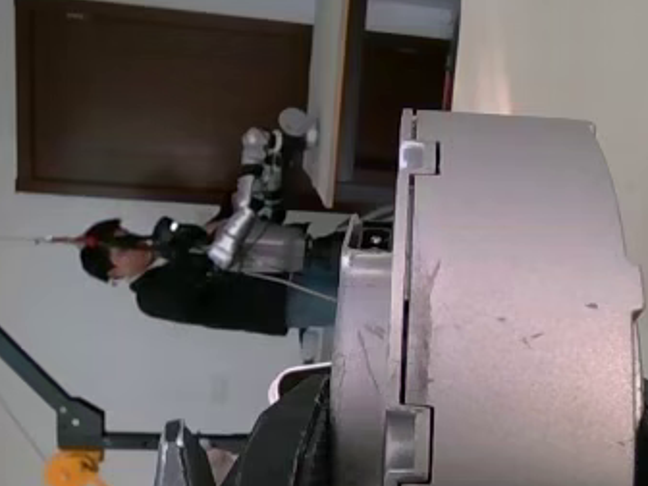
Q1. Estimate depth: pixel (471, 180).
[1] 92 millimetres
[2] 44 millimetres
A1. 1

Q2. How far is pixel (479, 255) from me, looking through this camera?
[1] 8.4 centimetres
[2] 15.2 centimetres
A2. 1

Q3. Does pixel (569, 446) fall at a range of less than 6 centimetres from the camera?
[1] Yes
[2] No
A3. 2

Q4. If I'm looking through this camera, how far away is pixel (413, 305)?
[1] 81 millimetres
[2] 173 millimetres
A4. 1

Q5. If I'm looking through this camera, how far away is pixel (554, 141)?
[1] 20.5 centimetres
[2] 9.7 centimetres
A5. 2

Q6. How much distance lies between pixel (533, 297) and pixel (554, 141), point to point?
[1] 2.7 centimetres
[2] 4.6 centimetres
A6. 1

